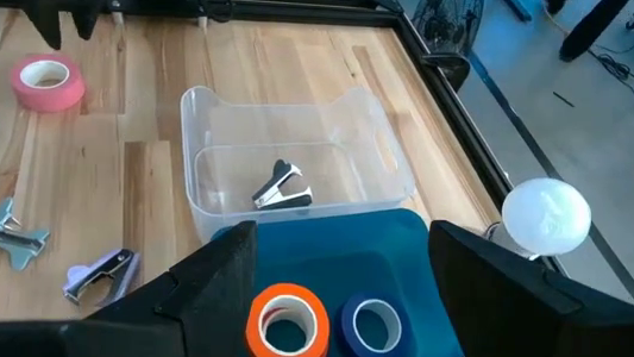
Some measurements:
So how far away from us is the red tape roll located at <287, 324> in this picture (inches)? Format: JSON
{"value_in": 12}
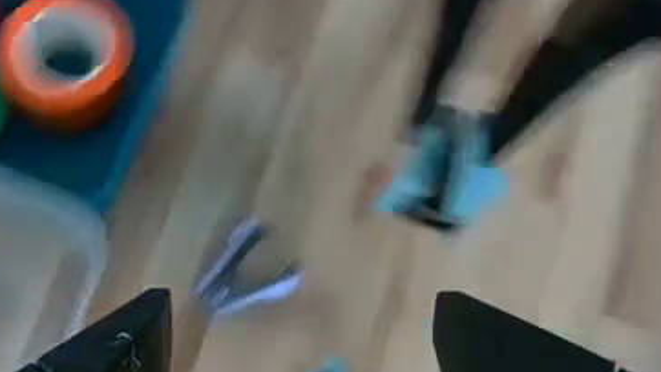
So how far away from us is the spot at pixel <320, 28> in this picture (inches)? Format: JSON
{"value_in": 15}
